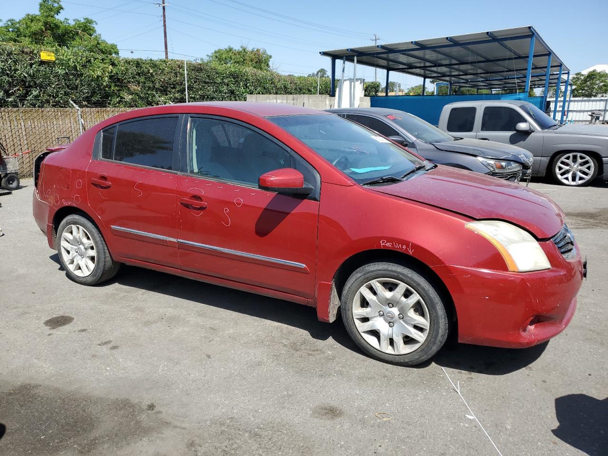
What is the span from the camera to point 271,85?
2248 cm

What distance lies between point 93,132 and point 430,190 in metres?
3.07

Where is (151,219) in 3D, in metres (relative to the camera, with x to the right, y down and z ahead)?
(-1.24, -0.07, 4.00)

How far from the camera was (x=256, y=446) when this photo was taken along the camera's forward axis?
8.14 feet

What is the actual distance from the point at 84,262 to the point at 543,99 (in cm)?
1596

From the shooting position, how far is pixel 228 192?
3.61 meters

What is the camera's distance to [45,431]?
2.60 meters

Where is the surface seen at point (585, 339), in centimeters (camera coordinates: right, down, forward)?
(206, 81, 360)

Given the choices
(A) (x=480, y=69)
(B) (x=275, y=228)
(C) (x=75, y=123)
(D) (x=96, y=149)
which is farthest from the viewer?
(A) (x=480, y=69)

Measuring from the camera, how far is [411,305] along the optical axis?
3.06 meters

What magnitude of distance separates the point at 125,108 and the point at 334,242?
43.8 feet

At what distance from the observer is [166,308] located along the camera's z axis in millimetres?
4207

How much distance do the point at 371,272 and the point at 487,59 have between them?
21.2 m

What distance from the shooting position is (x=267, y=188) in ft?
11.1

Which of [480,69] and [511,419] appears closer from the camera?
[511,419]

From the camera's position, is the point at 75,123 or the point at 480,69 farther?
the point at 480,69

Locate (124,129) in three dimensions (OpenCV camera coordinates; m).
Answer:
(-1.57, -0.86, 4.30)

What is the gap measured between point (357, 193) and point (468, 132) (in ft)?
28.0

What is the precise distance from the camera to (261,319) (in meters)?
3.99

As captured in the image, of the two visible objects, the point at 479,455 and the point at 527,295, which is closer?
the point at 479,455

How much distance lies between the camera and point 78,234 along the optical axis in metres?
4.55

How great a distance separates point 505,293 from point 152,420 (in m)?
2.11

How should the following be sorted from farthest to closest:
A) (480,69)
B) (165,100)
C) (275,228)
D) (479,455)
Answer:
(480,69)
(165,100)
(275,228)
(479,455)
